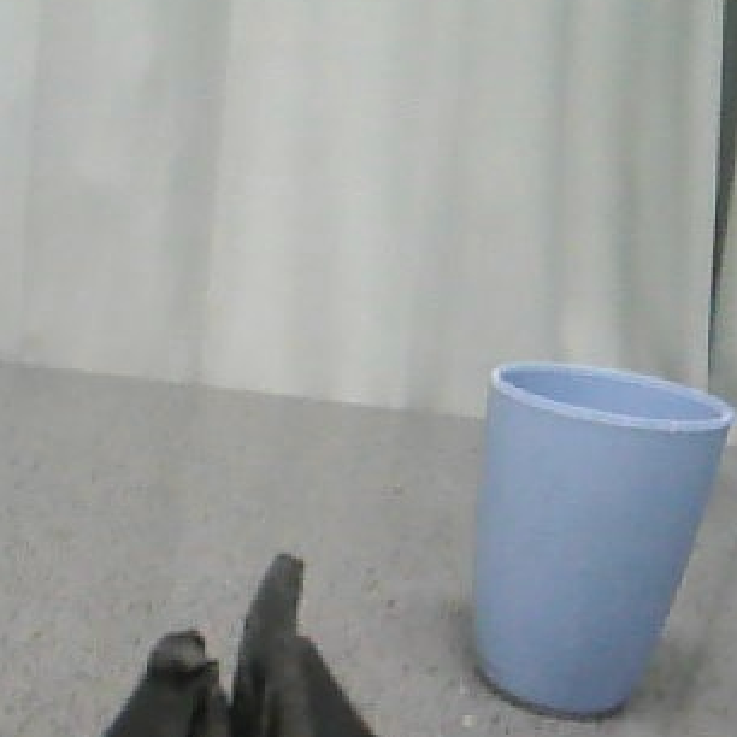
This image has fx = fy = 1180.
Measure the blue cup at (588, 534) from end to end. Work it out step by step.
Actual span ≈ 12.5 cm
Endpoints: (559, 714), (616, 372)
Span in pixels = √((616 - 559)² + (714 - 372)²) = 347 px
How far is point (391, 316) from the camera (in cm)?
79.0
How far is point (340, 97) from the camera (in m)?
0.745
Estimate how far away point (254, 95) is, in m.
0.745
